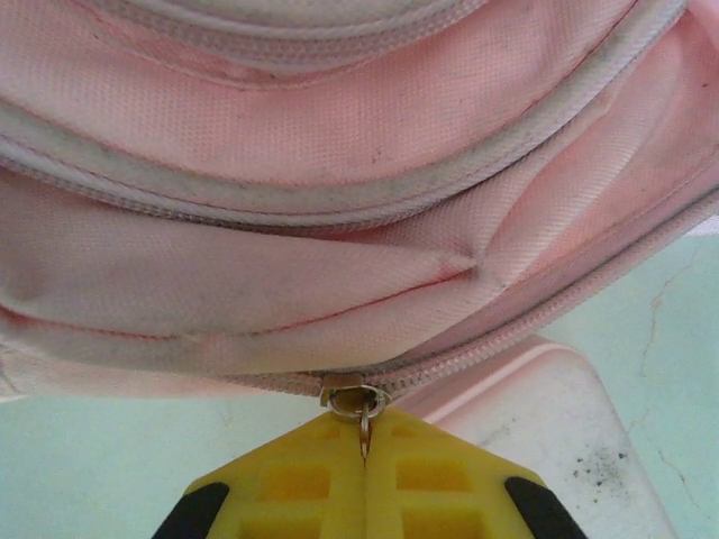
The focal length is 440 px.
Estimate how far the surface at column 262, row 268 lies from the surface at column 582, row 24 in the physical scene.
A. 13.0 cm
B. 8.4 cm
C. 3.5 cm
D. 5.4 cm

B

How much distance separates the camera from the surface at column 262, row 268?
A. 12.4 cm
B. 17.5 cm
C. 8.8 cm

C

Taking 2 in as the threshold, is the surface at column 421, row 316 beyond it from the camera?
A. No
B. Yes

B

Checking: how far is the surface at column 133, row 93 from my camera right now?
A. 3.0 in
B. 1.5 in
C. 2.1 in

A

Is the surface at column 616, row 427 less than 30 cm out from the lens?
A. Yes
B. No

A

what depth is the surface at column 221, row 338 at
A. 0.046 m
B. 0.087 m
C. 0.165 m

B

